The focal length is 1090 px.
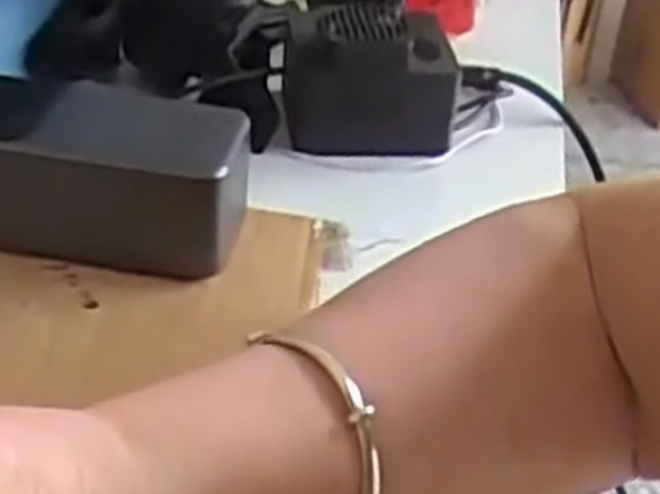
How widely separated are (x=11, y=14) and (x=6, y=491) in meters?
0.37

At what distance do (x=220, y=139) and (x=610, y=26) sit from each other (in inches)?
79.06

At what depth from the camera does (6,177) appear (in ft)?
1.33

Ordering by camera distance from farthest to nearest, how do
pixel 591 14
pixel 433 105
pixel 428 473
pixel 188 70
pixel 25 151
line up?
pixel 591 14 → pixel 188 70 → pixel 433 105 → pixel 25 151 → pixel 428 473

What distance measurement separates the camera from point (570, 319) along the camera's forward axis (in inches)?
12.42

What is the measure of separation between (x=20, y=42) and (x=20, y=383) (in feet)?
0.74

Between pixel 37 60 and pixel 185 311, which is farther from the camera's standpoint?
pixel 37 60

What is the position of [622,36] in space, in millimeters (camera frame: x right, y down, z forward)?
(635, -458, 2351)

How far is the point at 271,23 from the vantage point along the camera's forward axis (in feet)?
1.86

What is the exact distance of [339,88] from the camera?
1.617 feet

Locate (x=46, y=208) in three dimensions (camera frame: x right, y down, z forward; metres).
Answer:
(-0.106, -0.014, 0.408)

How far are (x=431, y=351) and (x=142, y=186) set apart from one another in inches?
5.85

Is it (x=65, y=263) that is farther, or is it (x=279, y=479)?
(x=65, y=263)

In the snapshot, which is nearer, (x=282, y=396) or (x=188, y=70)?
(x=282, y=396)

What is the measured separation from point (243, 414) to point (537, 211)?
13.1 centimetres

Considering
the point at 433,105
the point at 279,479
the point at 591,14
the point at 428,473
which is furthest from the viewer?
the point at 591,14

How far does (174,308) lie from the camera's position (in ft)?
1.34

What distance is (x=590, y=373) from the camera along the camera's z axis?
32.1 cm

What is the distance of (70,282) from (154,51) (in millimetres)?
180

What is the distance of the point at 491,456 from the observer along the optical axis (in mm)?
308

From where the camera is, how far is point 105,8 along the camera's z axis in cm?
54.2

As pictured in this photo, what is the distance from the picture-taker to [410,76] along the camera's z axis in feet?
1.65

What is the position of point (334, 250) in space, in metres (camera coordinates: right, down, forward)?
(0.002, 0.001, 0.450)
